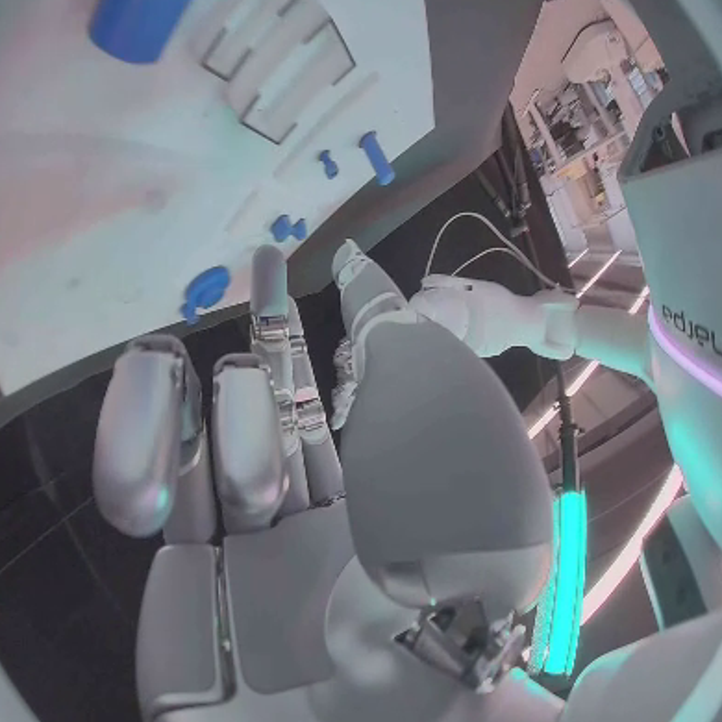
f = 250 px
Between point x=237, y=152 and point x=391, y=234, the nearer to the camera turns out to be point x=237, y=152.
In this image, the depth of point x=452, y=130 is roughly 12.0in.
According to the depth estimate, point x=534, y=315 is 16.2in from the camera.
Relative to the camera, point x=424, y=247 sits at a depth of 27.8in.
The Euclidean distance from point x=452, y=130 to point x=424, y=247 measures 15.9in.
